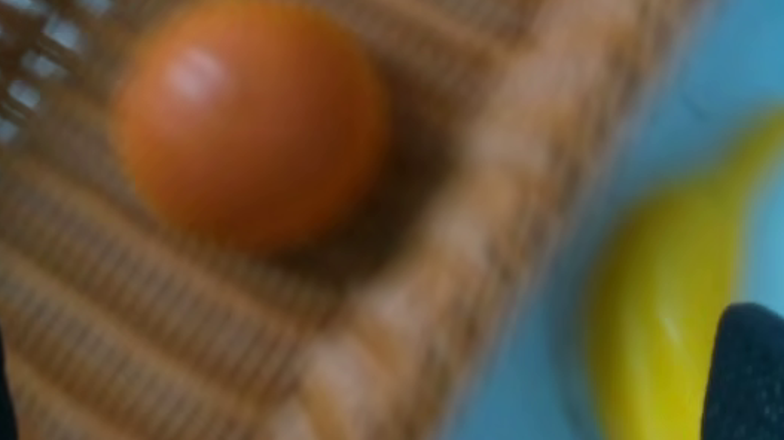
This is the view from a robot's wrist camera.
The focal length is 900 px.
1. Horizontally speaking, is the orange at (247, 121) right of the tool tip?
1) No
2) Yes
1
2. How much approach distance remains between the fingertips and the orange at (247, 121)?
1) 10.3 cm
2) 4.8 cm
1
